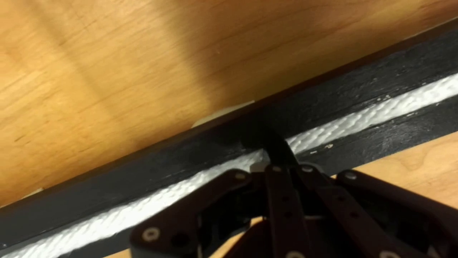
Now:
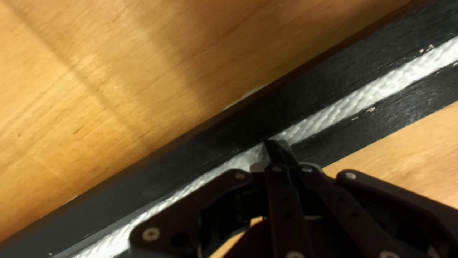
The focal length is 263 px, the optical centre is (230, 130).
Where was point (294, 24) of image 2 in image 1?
[230, 69]
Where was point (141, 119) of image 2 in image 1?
[82, 136]
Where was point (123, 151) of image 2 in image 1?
[63, 163]
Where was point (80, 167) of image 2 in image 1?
[19, 172]
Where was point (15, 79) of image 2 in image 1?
out of view
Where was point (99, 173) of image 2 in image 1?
[38, 181]
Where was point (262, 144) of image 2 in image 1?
moved
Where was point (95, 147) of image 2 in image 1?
[35, 155]
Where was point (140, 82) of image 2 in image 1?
[82, 102]
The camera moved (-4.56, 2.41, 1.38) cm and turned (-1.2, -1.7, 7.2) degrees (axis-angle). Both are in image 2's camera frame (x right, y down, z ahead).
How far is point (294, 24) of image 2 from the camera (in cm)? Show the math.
Same point in image 1: (230, 69)
Lens distortion: small
With the camera's turn undone = (230, 69) rotated by (1.2, 1.7, -7.2) degrees = (230, 63)
Shift in x = 230 - 294 = -64 px
Pixels from centre = 230 - 230 = 0 px
Depth = (focal length * move right - pixels from centre * move ahead) / shift = (263 * (-4.56) - 0 * 1.38) / (-64) = (-1199.28 - 0) / (-64) = -1199.28 / (-64) = 18.7 cm
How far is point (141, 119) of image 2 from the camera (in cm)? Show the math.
Same point in image 1: (82, 136)
Lens distortion: small
With the camera's turn undone = (82, 136) rotated by (1.2, 1.7, -7.2) degrees = (94, 148)
Shift in x = 94 - 141 = -47 px
Pixels from centre = 94 - 230 = -136 px
Depth = (focal length * move right - pixels from centre * move ahead) / shift = (263 * (-4.56) - (-136) * 1.38) / (-47) = (-1199.28 - (-187.68)) / (-47) = -1011.6 / (-47) = 21.5 cm
